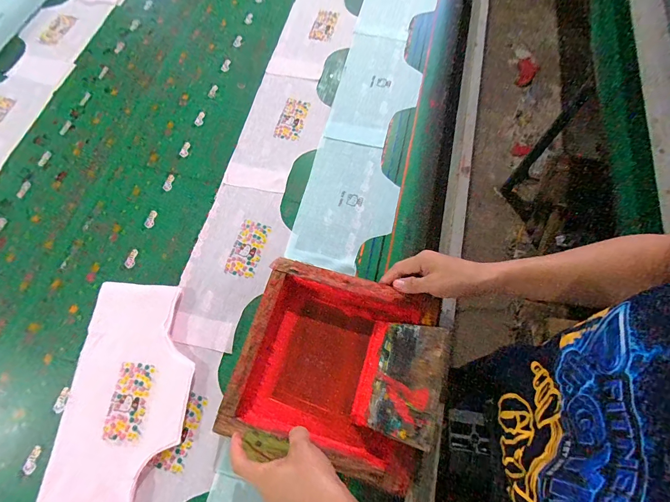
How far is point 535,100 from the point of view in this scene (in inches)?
72.04

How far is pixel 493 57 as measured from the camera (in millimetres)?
1946

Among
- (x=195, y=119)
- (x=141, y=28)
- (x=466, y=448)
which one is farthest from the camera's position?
(x=141, y=28)

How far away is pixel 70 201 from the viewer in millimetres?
579

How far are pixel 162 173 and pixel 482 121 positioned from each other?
183.2cm

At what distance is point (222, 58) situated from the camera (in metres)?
0.687

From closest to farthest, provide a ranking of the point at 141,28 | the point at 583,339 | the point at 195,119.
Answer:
the point at 583,339
the point at 195,119
the point at 141,28

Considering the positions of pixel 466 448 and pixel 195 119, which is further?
pixel 195 119

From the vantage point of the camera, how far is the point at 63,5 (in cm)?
75.9

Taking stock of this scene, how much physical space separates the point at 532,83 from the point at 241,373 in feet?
7.201

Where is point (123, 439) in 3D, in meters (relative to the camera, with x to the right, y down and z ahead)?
(-0.288, 0.257, 0.439)

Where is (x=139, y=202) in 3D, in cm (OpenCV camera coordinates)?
(-35.3, -8.7, 58.4)

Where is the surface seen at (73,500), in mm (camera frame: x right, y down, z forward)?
(-334, 319, 412)

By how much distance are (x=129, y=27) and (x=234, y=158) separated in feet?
1.433

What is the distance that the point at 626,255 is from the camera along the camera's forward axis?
14.92 inches

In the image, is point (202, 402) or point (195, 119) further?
point (195, 119)

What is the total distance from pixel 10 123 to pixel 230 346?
0.624m

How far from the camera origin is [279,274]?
487 mm

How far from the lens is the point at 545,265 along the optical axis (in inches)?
16.29

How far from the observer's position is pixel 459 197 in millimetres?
606

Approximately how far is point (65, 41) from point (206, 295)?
671 mm

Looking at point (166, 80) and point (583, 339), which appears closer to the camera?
point (583, 339)

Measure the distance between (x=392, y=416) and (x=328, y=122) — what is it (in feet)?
1.727
